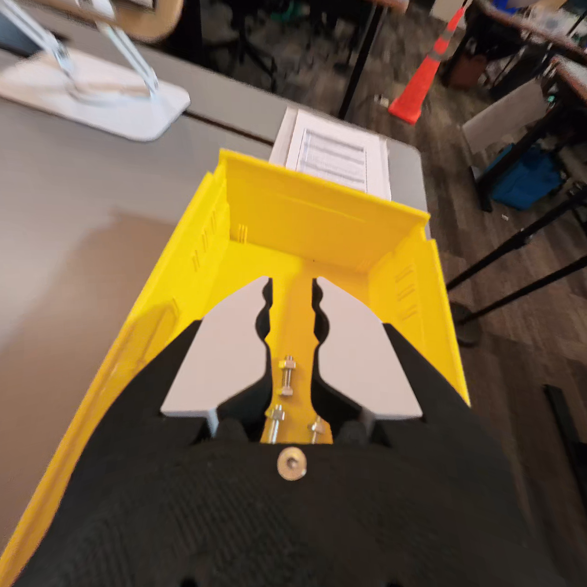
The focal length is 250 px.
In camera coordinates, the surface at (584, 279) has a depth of 68.1 inches.
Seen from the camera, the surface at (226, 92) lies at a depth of 18.7 inches.
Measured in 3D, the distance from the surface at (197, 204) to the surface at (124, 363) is 4.7 inches.
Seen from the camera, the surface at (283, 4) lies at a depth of 67.2 inches.
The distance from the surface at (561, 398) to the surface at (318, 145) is 62.5 inches.
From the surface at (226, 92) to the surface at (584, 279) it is 99.4 inches.
